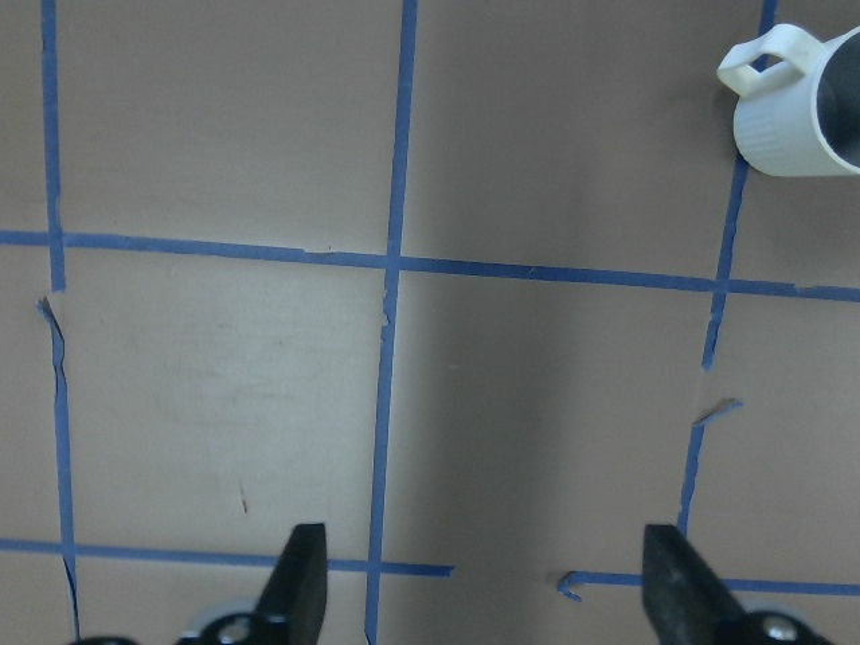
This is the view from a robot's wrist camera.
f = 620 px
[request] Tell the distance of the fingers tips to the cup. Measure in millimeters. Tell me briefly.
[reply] Around 328mm, I'd say.
